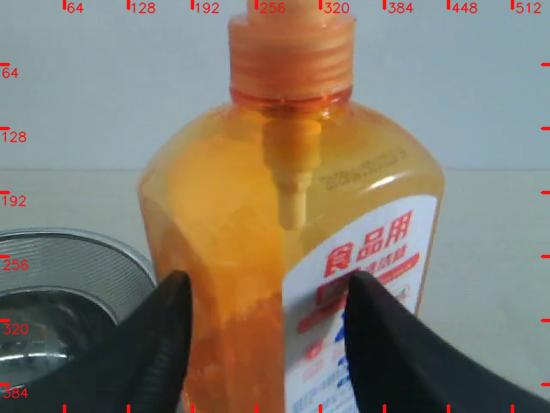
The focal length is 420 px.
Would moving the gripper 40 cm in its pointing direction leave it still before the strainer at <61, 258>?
No
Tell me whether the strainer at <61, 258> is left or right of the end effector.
Looks like left.
